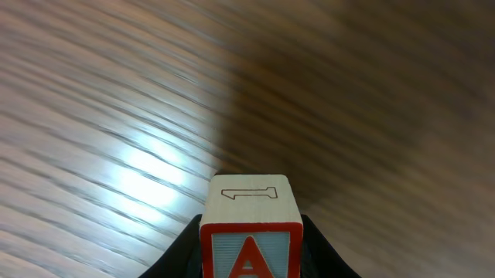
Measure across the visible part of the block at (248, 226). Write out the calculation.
Actual span ≈ 3.0 cm
Endpoints: (200, 226), (302, 226)
Span in the image = 302 − 200 = 102 px
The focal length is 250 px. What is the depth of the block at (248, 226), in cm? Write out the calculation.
Depth = focal length × actual span ÷ span in the image = 250 × 3.0 ÷ 102 = 7.4 cm
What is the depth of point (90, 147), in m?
0.10
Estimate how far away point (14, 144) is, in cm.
9.6
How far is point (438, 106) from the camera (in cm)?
9.3
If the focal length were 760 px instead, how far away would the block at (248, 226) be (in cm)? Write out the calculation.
Depth = focal length × actual span ÷ span in the image = 760 × 3.0 ÷ 102 = 22.4 cm
